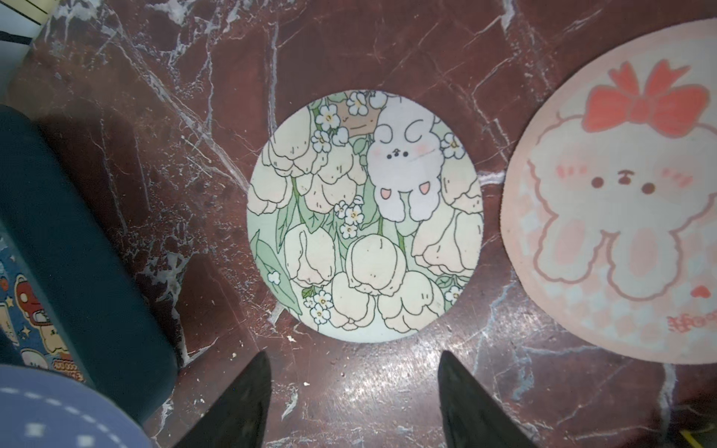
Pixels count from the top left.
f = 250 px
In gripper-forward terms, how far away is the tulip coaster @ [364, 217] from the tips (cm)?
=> 10.8
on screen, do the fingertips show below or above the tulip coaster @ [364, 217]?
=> Below
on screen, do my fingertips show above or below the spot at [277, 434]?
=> Above
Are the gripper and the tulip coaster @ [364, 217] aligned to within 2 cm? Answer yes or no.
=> Yes
